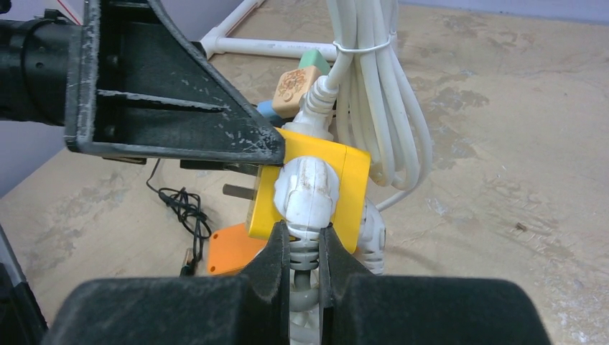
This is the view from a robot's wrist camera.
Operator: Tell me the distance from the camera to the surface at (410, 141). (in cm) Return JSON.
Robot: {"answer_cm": 16.4}
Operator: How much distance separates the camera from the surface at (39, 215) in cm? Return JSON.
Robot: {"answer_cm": 47.8}
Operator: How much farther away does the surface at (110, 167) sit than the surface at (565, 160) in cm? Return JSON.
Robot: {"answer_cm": 19.2}
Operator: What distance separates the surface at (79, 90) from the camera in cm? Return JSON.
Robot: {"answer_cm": 12.0}
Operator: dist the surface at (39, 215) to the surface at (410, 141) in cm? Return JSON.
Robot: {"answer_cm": 57.3}
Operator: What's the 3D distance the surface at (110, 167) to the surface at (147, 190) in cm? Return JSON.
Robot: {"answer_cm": 11.0}
